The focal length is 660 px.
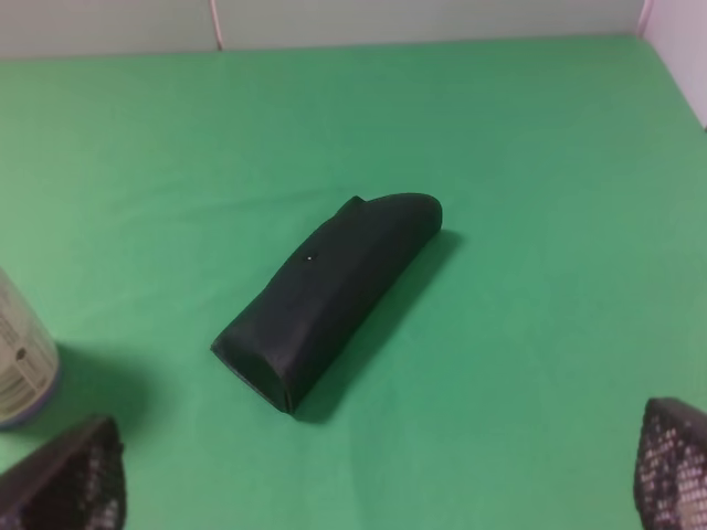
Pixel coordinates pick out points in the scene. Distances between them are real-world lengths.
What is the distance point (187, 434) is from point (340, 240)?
0.154 metres

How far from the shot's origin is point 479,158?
537 mm

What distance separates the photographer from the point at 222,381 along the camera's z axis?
39.7 cm

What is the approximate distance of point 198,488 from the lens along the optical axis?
1.157 ft

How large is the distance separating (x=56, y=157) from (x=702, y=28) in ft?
1.786

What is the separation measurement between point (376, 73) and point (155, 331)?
0.330 m

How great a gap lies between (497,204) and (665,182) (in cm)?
13.4

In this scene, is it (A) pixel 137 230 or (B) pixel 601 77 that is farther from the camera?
(B) pixel 601 77

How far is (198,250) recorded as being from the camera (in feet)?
1.537

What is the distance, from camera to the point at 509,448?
36.8 centimetres

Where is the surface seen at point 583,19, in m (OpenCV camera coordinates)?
(0.225, -0.242, 0.650)

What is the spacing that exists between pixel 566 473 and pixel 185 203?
1.050ft

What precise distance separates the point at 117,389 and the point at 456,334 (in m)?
0.207

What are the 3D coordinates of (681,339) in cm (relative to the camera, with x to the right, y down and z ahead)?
(20.4, 4.3, 41.7)

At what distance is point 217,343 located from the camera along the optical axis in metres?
0.405

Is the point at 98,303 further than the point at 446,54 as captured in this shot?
No

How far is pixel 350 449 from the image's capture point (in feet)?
1.204

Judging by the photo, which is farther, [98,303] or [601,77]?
[601,77]

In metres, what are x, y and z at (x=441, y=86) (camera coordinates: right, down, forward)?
(0.082, -0.166, 0.605)

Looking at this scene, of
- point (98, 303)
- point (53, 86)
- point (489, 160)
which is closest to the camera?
point (98, 303)

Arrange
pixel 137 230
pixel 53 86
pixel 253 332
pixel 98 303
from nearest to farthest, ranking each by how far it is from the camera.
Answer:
1. pixel 253 332
2. pixel 98 303
3. pixel 137 230
4. pixel 53 86

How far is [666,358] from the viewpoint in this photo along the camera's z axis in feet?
1.338

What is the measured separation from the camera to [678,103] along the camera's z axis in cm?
58.7
